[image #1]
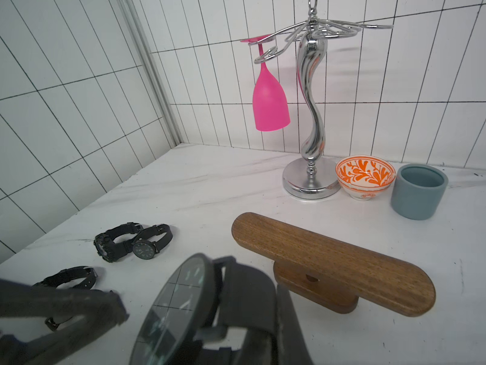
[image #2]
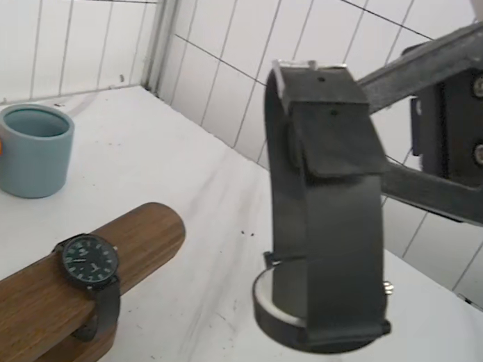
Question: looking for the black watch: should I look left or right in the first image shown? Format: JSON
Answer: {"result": "left"}

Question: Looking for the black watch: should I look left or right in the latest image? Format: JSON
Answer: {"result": "left"}

